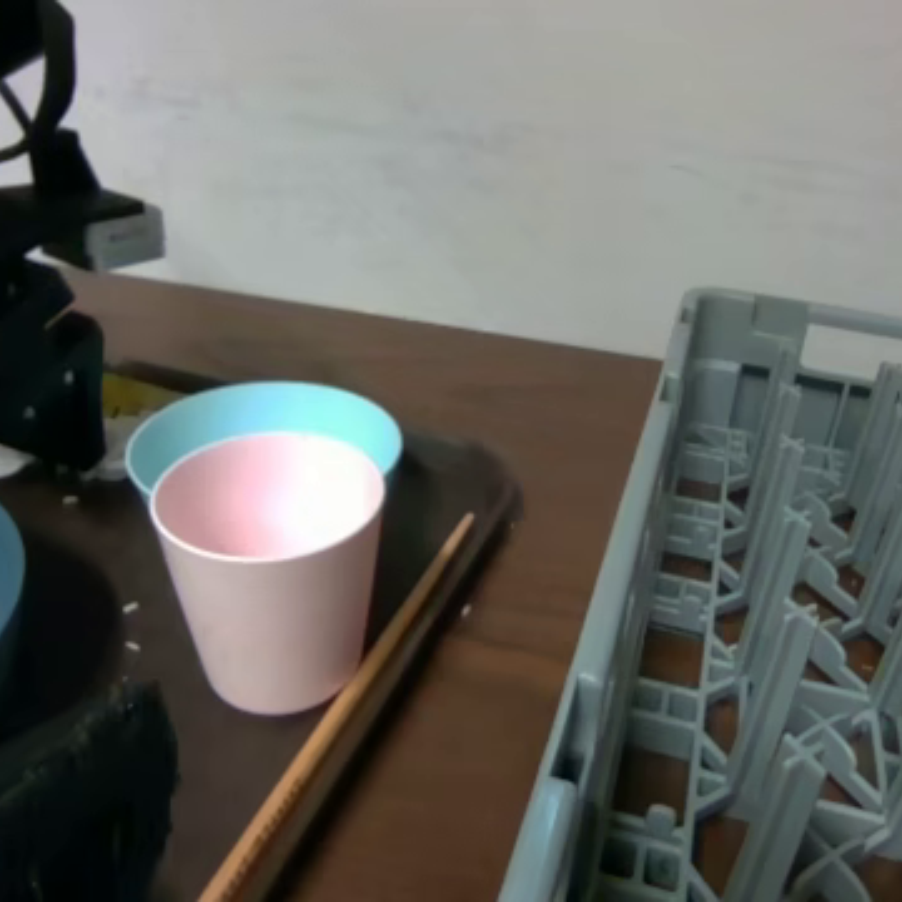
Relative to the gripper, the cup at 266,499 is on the left.
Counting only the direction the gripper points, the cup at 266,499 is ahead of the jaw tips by 195 mm.
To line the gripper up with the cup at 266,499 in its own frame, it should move 109 mm to the left and 73 mm down.
